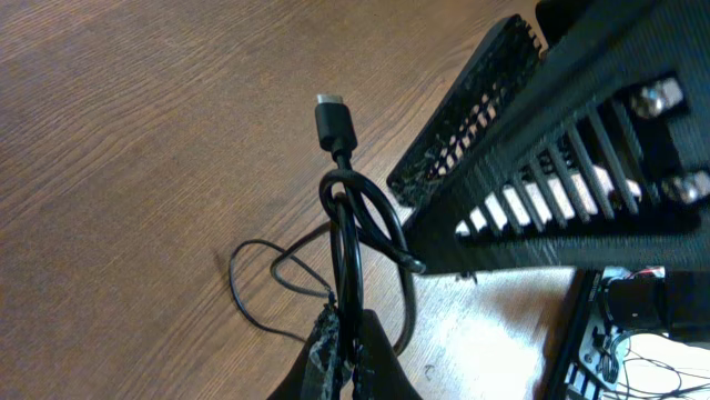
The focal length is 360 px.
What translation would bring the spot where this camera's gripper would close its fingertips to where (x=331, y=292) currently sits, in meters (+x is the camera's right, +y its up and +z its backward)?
(-0.022, -0.051, -0.238)

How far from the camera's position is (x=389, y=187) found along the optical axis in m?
0.15

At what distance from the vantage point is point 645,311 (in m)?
0.41

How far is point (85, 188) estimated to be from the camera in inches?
10.97

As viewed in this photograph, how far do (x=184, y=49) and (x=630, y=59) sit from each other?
36.7 cm

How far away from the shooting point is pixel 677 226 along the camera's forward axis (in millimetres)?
78

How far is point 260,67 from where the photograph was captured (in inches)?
14.48

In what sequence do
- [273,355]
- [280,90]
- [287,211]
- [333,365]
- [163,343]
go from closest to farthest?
[333,365]
[163,343]
[273,355]
[287,211]
[280,90]

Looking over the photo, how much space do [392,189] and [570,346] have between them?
41.0 centimetres

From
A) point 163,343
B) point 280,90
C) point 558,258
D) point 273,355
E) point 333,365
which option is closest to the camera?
point 333,365

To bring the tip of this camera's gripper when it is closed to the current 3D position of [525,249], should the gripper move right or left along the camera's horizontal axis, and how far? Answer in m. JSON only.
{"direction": "right", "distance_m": 0.043}

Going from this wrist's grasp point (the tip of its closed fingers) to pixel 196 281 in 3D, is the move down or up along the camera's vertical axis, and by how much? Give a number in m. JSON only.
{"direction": "down", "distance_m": 0.032}

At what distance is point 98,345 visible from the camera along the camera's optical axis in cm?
25.7

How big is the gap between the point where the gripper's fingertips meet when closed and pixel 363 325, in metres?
0.01

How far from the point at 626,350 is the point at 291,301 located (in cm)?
43.3

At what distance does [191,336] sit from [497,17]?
1.953ft

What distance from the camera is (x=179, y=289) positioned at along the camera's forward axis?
0.29 meters

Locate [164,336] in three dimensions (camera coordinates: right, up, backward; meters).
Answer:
(-0.147, -0.104, -0.275)

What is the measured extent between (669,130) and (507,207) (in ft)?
0.11

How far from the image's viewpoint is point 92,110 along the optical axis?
295mm

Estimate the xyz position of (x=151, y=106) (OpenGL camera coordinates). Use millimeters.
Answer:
(-180, 83, -314)

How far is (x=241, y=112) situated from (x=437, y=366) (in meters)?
0.32

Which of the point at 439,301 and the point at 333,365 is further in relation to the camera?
the point at 439,301

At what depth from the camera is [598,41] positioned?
0.214 ft

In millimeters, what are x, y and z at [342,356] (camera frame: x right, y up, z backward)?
(-3, -31, -72)

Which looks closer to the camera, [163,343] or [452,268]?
[452,268]
